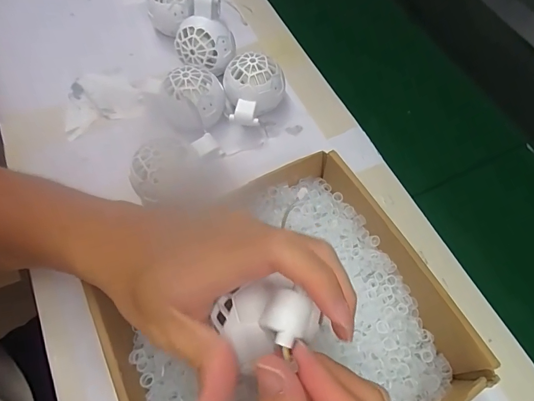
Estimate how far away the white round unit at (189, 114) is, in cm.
36.6
